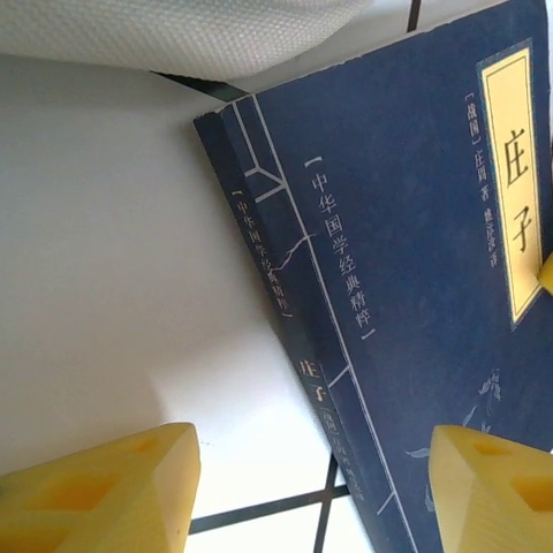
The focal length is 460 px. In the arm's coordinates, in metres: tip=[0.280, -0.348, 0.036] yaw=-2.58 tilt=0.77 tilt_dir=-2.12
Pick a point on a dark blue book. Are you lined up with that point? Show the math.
Dark blue book: at (403, 324)
Where the gripper would land if lowered straight down: (247, 405)
Gap right in the picture ≈ 0.043 m
Gap up in the picture ≈ 0.017 m
Picture right, in the arm's axes = (cos(yaw), sin(yaw)) = (cos(-2.58), sin(-2.58)) = (-0.846, -0.533)
Picture up, in the arm's axes = (-sin(yaw), cos(yaw)) = (0.533, -0.846)
Move = gap right × picture right + gap up × picture up = 0.043 × (-0.846, -0.533) + 0.017 × (0.533, -0.846) = (-0.027, -0.037) m
Target = tip + move = (0.280, -0.348) + (-0.027, -0.037) = (0.253, -0.385) m
Length of the move = √((-0.027)² + (-0.037)²) = 0.046 m
Lined up (within 0.02 m)? 0.046 ≥ 0.02, so no
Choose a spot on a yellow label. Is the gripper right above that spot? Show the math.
Yellow label: at (515, 186)
Where the gripper would land if lowered straight down: (247, 405)
Gap right in the picture ≈ 0.099 m
Gap up in the picture ≈ 0.057 m
Picture right, in the arm's axes = (cos(yaw), sin(yaw)) = (cos(-2.58), sin(-2.58)) = (-0.846, -0.533)
Picture up, in the arm's axes = (-sin(yaw), cos(yaw)) = (0.533, -0.846)
Move = gap right × picture right + gap up × picture up = 0.099 × (-0.846, -0.533) + 0.057 × (0.533, -0.846) = (-0.053, -0.101) m
Target = tip + move = (0.280, -0.348) + (-0.053, -0.101) = (0.227, -0.449) m
Length of the move = √((-0.053)² + (-0.101)²) = 0.114 m
Lined up (within 0.02 m)? 0.114 ≥ 0.02, so no
